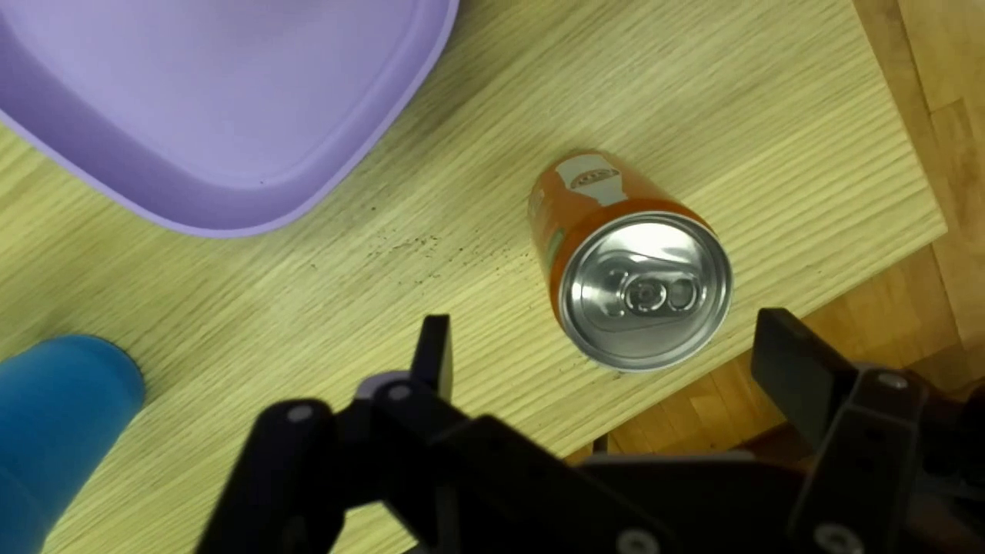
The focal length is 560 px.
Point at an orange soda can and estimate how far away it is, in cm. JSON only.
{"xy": [634, 260], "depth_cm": 17.9}
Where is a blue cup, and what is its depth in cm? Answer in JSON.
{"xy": [70, 382], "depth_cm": 25.7}
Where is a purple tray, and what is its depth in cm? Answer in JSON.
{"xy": [210, 105], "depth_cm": 25.0}
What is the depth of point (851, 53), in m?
0.252
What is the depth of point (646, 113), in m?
0.258
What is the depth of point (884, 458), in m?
0.089
